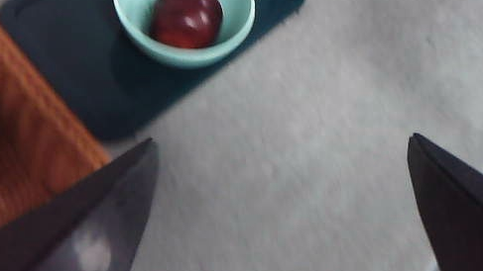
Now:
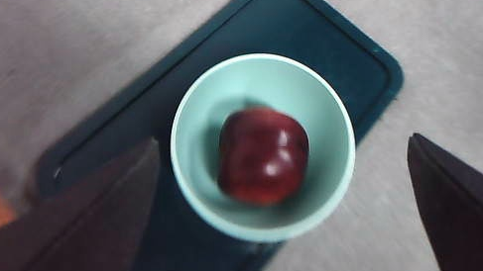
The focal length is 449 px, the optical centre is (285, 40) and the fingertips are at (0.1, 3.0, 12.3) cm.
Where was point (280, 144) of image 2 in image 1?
[200, 6]
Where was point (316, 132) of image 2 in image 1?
[230, 9]
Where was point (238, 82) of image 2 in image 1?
out of view
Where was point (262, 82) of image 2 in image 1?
out of view
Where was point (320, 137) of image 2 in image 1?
[233, 17]
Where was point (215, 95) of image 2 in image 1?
out of view
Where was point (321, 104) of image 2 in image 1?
out of view
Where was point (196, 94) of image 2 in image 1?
out of view
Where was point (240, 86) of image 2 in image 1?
out of view
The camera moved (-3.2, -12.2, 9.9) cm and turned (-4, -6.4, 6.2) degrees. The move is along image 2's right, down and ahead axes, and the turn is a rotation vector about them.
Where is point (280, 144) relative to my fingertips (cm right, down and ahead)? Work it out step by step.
Match in image 1: (200, 6)
Lens distortion: small
With the camera's turn undone = (200, 6) rotated by (4, 6.4, -6.2) degrees = (246, -18)
Disparity in y = -18 - 144 = -162 px
Pixels from centre = -18 - 40 = -58 px
Depth = (focal length * move down - pixels from centre * move ahead) / disparity = (449 * (-12.2) - (-58) * 9.9) / (-162) = (-5477.8 - (-574.2)) / (-162) = -4903.6 / (-162) = 30.3 cm
Right of the camera = (x - centre x) * depth / focal length = (280 - 285) * 30.3 / 449 = -0.3 cm
Down from the camera = (y - centre y) * depth / focal length = (144 - 40) * 30.3 / 449 = 7.0 cm
Offset = (right, down, depth) - fingertips = (-0.3, 7.0, 30.3) - (0.1, 3.0, 12.3) = (-0.4, 4.0, 18.0) cm
Between the fingers? no
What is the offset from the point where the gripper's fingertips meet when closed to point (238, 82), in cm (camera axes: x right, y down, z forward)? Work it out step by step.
Match in image 1: out of view, so can't triangulate
Depth by eye ≈ 33.8 cm
Right of the camera = (x - centre x) * depth / focal length = (238 - 285) * 33.8 / 449 = -3.5 cm
Down from the camera = (y - centre y) * depth / focal length = (82 - 40) * 33.8 / 449 = 3.2 cm
Offset = (right, down, depth) - fingertips = (-3.5, 3.2, 33.8) - (0.1, 3.0, 12.3) = (-3.6, 0.2, 21.5) cm
Between the fingers? no
